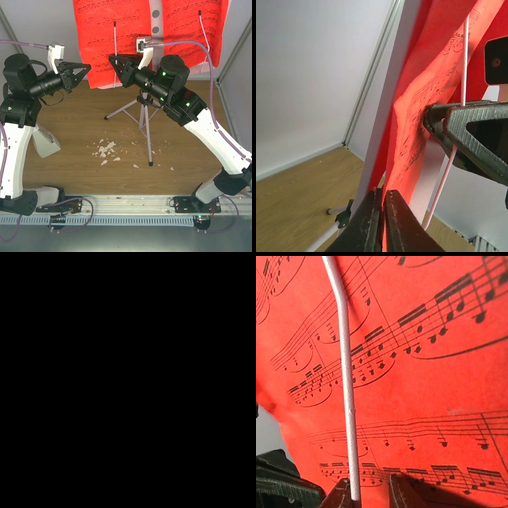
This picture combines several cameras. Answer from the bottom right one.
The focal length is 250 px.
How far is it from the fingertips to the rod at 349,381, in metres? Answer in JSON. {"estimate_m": 0.046}
